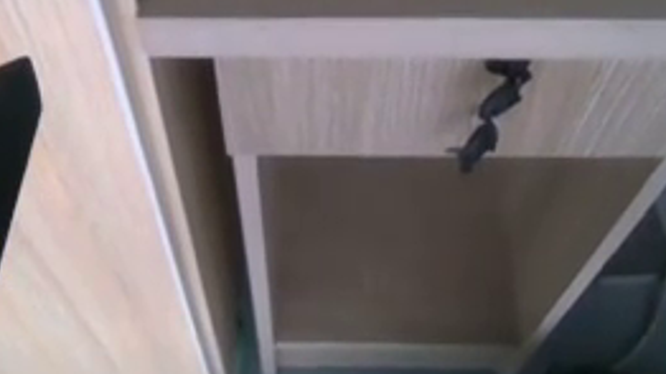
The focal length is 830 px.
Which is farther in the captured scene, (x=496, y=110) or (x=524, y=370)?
(x=524, y=370)

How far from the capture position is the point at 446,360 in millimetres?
981

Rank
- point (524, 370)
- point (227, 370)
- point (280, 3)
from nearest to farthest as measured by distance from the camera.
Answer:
point (280, 3), point (227, 370), point (524, 370)

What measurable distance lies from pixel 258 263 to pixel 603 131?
30.7 cm

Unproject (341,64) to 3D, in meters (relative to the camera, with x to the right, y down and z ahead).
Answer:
(0.004, -0.061, 0.419)

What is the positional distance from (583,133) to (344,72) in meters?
0.152

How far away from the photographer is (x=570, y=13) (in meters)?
0.373

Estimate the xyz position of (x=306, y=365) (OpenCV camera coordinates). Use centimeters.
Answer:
(-3.3, 20.5, 99.6)

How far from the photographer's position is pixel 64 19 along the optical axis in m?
0.336

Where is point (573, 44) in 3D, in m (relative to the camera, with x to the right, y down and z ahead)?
(0.108, -0.065, 0.384)

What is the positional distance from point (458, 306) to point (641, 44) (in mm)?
587

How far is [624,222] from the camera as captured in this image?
2.090 ft

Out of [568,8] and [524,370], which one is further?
[524,370]

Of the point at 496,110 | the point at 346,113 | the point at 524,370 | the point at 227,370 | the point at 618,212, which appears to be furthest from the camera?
the point at 524,370

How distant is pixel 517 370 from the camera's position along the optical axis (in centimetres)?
97.4

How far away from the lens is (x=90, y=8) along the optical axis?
33.3cm

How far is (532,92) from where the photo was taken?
44.6 centimetres

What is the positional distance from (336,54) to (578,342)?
748mm

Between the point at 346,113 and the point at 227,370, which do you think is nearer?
the point at 346,113

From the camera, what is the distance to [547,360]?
1.020 metres

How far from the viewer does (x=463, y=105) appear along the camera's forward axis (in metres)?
0.453

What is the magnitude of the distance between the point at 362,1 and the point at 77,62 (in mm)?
129

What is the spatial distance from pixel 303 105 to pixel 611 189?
0.302m
